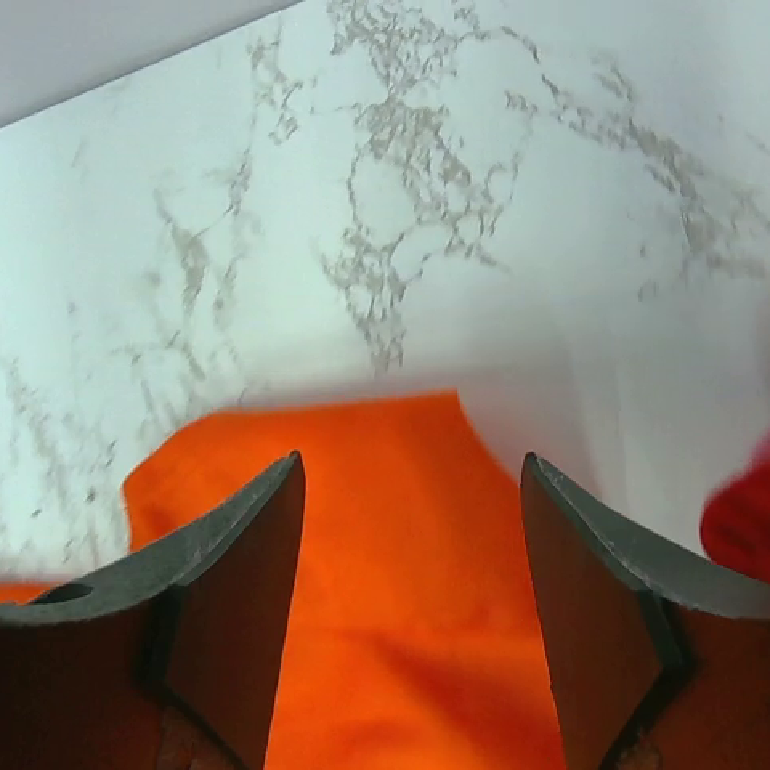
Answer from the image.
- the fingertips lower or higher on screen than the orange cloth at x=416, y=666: higher
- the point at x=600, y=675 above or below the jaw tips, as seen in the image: below
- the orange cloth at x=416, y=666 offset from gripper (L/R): 0.1 cm to the right
